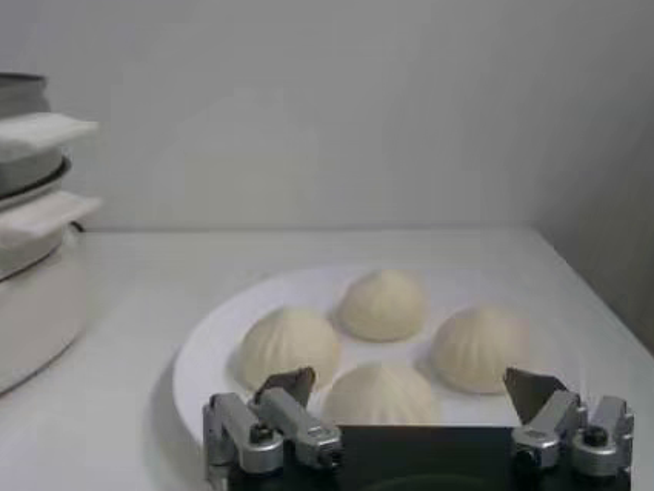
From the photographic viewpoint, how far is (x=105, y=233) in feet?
2.376

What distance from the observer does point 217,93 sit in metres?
0.653

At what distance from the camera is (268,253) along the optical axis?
0.677m

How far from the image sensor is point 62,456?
0.355m

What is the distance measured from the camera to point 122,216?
72.2cm

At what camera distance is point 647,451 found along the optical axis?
34.6 cm

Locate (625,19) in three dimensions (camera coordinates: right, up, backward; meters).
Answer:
(0.360, 0.274, -0.574)

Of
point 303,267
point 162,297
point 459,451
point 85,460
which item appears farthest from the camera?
point 303,267

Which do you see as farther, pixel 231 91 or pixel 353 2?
pixel 231 91

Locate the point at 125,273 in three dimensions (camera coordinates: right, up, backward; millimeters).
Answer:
(-231, -33, -614)

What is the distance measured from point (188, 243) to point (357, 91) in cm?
29.7

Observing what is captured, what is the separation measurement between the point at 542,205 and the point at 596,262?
0.129m

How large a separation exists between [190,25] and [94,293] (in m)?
0.330

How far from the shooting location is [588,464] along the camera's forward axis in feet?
0.444

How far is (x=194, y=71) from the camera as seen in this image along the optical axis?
0.647 m

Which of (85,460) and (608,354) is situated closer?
(85,460)

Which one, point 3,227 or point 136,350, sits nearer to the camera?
point 3,227

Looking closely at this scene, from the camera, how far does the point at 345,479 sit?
0.454 feet

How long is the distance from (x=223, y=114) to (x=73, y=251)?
27.3 centimetres

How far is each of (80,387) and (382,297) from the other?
25.5 centimetres

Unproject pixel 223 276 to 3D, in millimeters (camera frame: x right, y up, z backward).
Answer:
(-120, -37, -616)

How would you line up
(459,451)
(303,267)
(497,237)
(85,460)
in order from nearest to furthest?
(459,451) → (85,460) → (303,267) → (497,237)
